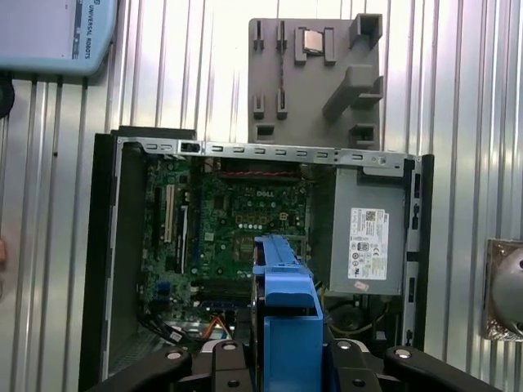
<question>Please report the distance between the lens and the white sticker located at (369, 222).</question>
<answer>The camera is 35.6 centimeters from the white sticker located at (369, 222).</answer>
<question>the white sticker located at (369, 222) how wide</question>
<answer>That'd be about 4.2 centimeters.</answer>
<question>Whats the length of the white sticker located at (369, 222)</question>
<answer>7.6 centimeters.</answer>
